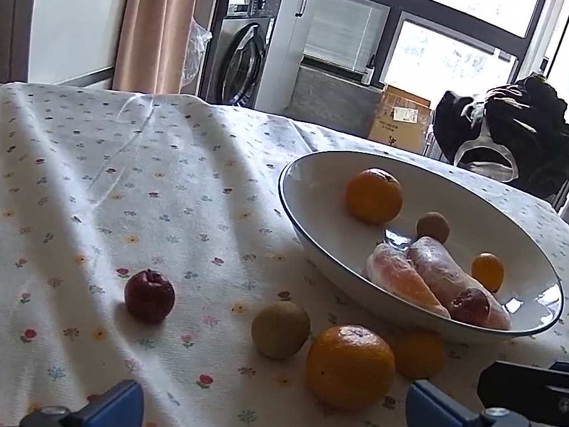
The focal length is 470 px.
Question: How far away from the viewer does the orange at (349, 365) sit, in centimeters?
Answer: 18.3

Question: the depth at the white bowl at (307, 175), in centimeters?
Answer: 31.6

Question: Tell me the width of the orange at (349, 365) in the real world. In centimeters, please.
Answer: 3.7

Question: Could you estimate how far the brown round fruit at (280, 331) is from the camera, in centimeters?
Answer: 20.6

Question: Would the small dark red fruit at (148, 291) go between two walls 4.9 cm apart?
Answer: Yes

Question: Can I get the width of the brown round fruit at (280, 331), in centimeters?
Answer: 2.5

